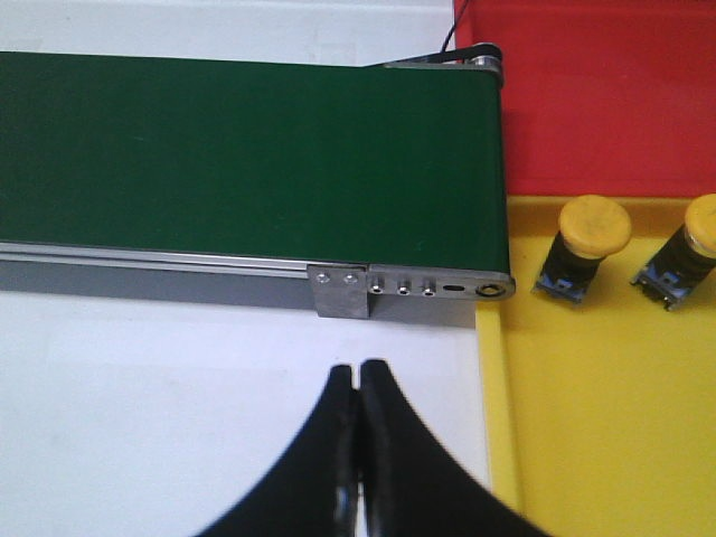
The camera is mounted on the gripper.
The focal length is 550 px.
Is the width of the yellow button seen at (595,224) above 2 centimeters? Yes
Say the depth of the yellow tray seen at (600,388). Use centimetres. 33.1 centimeters
